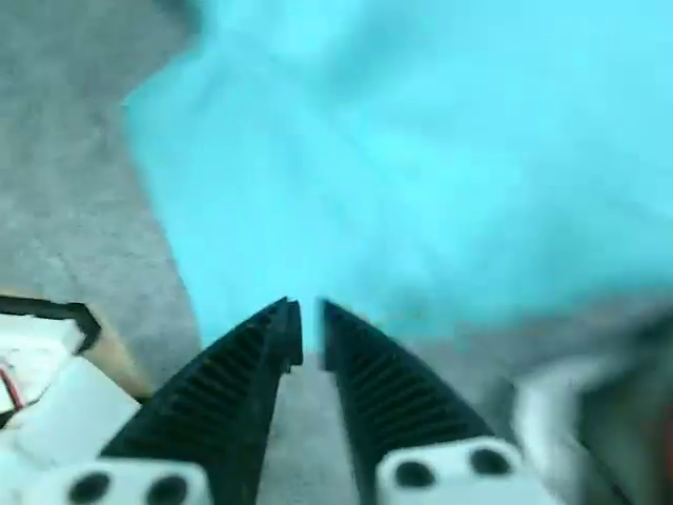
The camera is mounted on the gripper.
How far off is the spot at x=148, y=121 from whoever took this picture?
I'd estimate 173 millimeters.
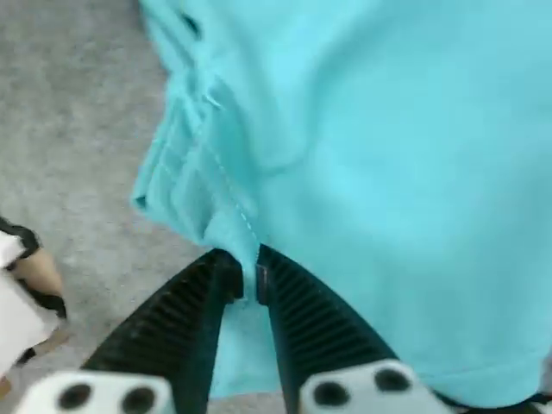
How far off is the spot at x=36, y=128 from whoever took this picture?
I'd estimate 173 millimeters.
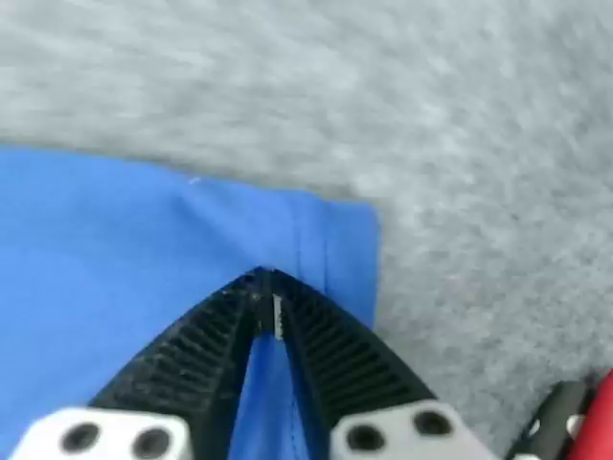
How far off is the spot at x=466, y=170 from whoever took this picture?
I'd estimate 124 millimeters.
